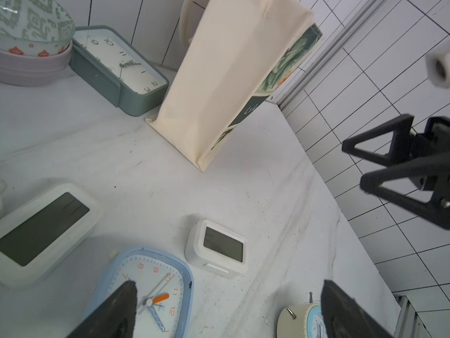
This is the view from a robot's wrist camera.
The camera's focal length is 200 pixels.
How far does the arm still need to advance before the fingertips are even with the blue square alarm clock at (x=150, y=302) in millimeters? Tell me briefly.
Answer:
About 58 mm.
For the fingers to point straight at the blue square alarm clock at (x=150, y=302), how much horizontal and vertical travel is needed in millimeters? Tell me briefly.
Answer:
Slide 71 mm to the left and 101 mm down.
